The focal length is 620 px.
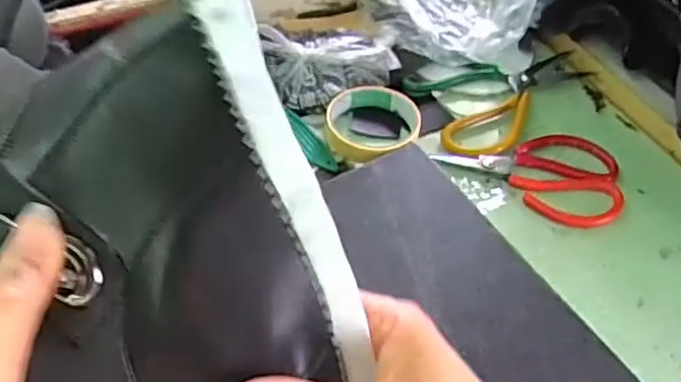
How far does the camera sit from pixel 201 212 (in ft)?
0.755

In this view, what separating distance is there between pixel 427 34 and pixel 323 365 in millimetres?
420

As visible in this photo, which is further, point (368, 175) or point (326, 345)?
point (368, 175)

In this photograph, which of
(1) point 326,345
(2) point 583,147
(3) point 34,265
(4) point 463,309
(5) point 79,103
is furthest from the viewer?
(2) point 583,147

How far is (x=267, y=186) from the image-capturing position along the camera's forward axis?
0.768 ft

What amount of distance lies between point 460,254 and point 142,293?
0.294m

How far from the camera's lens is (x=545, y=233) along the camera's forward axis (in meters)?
0.523

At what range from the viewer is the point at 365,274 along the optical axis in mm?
456

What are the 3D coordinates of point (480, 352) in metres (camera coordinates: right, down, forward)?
(0.094, 0.109, 0.420)

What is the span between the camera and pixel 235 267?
234 mm

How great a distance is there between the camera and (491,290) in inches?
17.63

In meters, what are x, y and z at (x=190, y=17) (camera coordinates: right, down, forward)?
(-0.053, -0.062, 0.222)

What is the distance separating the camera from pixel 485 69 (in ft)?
2.074

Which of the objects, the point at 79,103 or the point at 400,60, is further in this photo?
the point at 400,60

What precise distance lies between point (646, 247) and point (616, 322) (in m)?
0.083

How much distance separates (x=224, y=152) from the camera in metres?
0.231

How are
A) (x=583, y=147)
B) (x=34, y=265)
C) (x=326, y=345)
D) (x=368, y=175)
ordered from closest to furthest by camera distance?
(x=34, y=265), (x=326, y=345), (x=368, y=175), (x=583, y=147)

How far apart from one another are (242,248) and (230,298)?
0.019 m

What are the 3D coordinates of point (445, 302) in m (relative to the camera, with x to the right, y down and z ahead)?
(0.074, 0.078, 0.439)

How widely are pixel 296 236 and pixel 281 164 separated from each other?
0.028 metres

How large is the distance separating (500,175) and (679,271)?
16.0 centimetres

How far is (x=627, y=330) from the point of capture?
46.5cm
